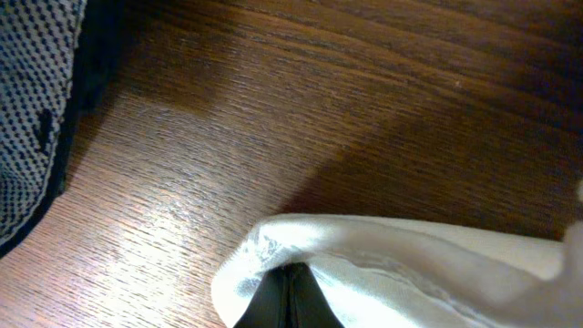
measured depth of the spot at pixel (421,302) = 3.5 inches.
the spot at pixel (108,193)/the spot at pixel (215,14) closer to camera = The spot at pixel (215,14).
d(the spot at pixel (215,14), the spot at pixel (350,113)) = 1.9 inches.
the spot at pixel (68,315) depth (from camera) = 5.5 inches.
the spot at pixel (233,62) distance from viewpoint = 3.4 inches.
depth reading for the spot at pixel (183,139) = 3.8 inches.
